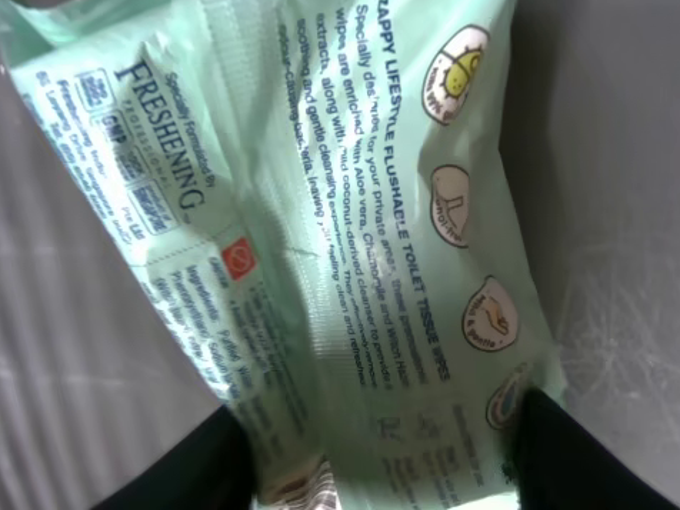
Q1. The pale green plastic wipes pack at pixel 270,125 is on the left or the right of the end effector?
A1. Left

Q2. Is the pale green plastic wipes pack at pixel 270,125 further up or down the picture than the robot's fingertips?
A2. Up

